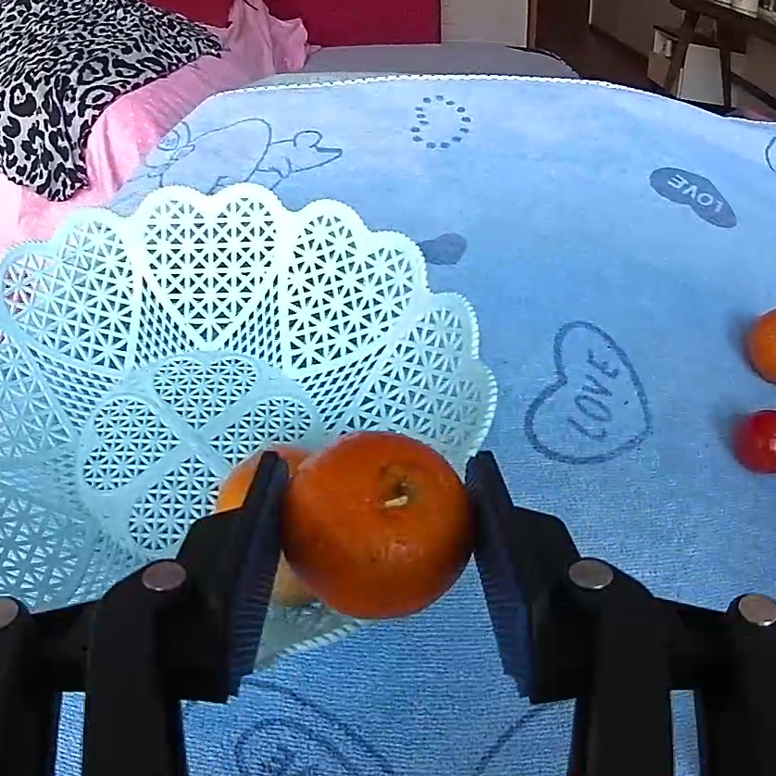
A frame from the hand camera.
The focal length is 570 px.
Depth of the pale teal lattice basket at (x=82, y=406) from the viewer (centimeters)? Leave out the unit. 22.9
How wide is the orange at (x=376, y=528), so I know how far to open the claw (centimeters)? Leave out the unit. 3.5
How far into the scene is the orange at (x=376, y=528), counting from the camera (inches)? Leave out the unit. 3.7
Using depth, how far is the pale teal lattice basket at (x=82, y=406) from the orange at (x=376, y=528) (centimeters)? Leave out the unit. 18.7
